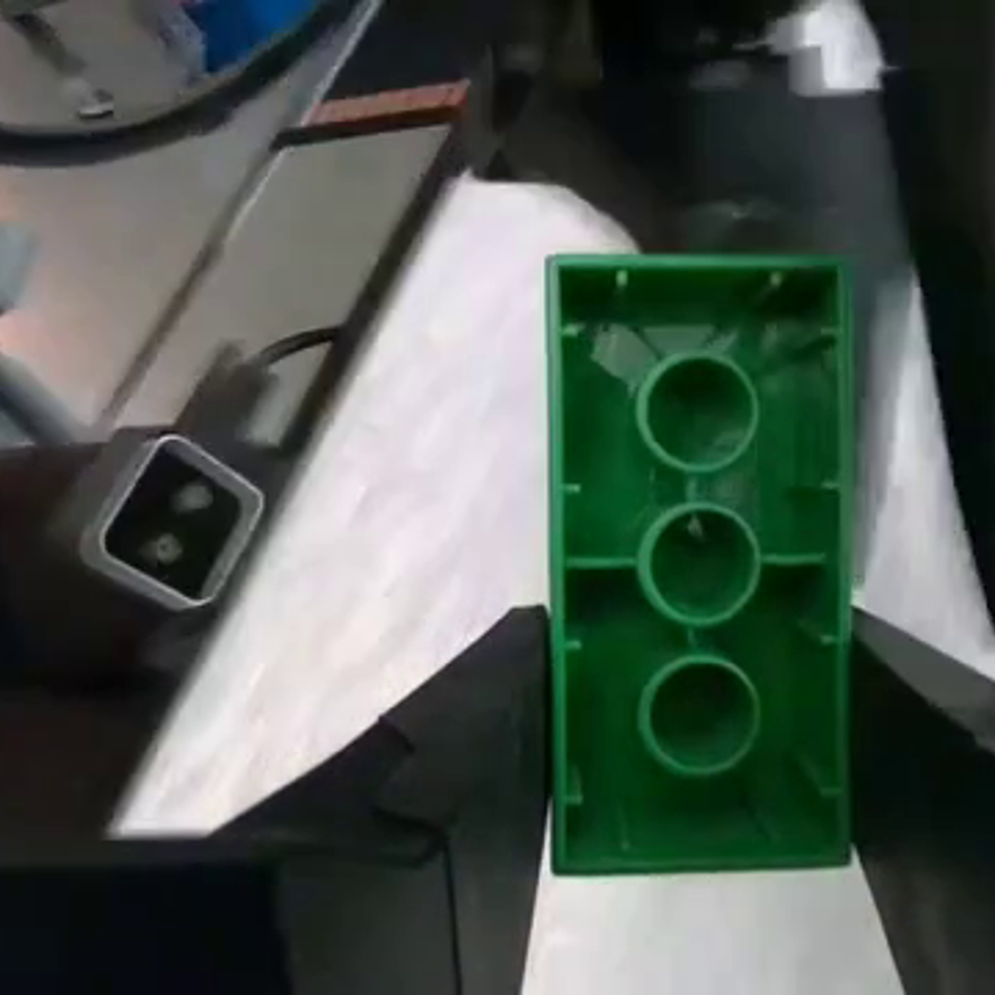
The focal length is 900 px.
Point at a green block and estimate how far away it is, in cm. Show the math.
Pixel: (700, 341)
Opposite edges: (699, 259), (705, 870)
Size in pixels = √((705 - 699)² + (870 - 259)²) = 611 px
Physical size ≈ 6.5 cm
Distance = focal length · physical size / size in pixels = 900 · 6.5 / 611 = 9.6 cm
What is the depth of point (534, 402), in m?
0.287
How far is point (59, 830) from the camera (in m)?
0.280
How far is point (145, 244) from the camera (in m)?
1.715
